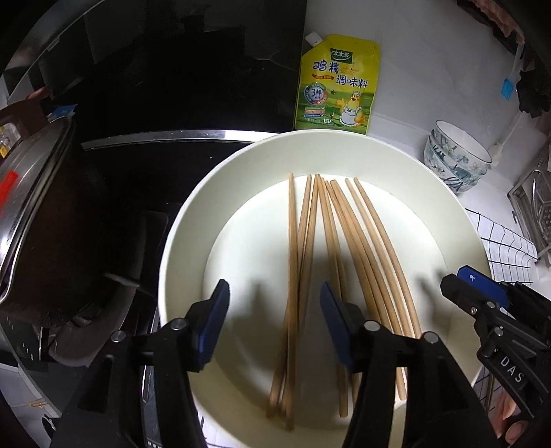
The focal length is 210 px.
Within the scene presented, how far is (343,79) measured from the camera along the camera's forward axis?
0.819 feet

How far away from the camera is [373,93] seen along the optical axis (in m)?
0.257

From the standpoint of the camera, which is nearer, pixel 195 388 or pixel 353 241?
pixel 195 388

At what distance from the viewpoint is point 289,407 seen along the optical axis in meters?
0.120

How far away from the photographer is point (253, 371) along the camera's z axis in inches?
5.34

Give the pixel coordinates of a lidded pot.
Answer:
(31, 206)

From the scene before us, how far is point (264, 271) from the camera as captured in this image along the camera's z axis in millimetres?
177

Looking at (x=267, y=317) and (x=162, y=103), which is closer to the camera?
(x=267, y=317)

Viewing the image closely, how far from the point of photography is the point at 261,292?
168 mm

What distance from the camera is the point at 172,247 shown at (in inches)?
4.90

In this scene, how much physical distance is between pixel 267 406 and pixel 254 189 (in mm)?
195

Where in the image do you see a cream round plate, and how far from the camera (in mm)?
(179, 241), 133 mm

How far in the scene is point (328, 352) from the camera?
14.6cm

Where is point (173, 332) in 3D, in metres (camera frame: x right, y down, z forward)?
(-0.040, 0.040, 0.069)

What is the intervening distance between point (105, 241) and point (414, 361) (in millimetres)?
221

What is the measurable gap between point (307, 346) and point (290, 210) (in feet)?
0.414

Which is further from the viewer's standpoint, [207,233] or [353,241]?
[353,241]

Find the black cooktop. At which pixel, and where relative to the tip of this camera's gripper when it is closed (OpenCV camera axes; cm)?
[137,172], offset (-20.9, -12.5, 13.3)

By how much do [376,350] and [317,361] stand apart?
10.0 centimetres

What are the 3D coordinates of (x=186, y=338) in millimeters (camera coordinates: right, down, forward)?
(-35, 42, 70)
